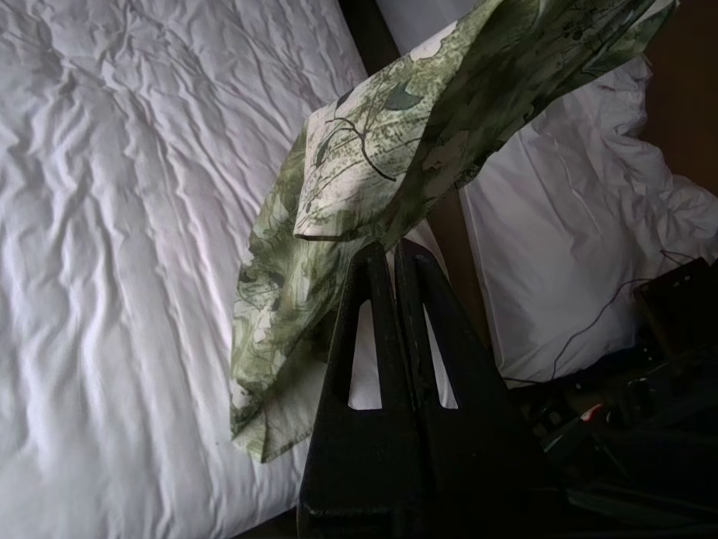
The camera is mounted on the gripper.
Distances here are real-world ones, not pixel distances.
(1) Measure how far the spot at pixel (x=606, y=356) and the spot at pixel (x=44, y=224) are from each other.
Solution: The Euclidean distance from the spot at pixel (x=606, y=356) to the spot at pixel (x=44, y=224) measures 61.0in.
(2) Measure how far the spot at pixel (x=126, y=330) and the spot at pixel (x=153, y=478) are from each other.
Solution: The Euclidean distance from the spot at pixel (x=126, y=330) to the spot at pixel (x=153, y=478) measures 7.5in.
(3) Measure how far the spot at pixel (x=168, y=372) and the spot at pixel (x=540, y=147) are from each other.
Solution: The Euclidean distance from the spot at pixel (x=168, y=372) to the spot at pixel (x=540, y=147) measures 53.1in.
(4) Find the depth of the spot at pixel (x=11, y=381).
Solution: The spot at pixel (x=11, y=381) sits 21.3in from the camera.
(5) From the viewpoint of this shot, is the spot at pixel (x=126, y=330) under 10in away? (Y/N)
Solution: N
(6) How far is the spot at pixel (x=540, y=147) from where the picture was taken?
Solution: Along the camera's viewing axis, the spot at pixel (x=540, y=147) is 62.4in out.
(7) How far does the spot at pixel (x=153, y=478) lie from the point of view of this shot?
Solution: The range from the camera to the spot at pixel (x=153, y=478) is 23.1in.
